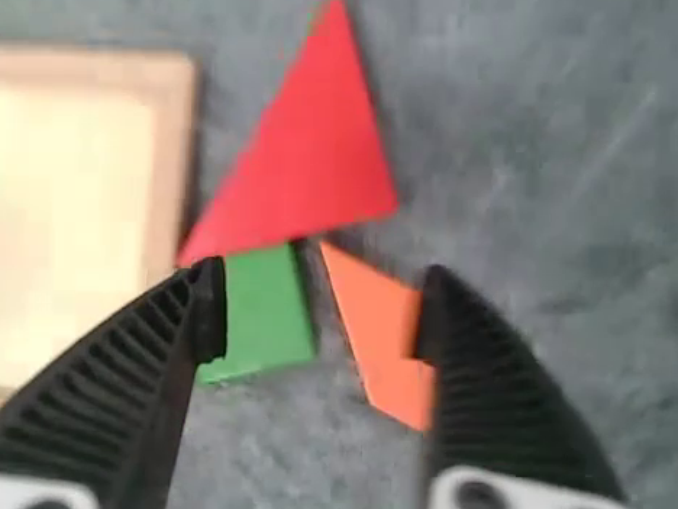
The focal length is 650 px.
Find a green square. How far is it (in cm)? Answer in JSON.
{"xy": [258, 313], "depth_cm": 18.9}
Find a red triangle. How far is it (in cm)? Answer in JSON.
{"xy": [304, 154], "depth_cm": 19.6}
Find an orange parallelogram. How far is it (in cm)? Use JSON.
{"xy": [386, 335], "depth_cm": 18.5}
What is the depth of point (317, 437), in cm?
19.3
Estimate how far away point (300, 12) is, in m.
0.206
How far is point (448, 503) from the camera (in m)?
0.072
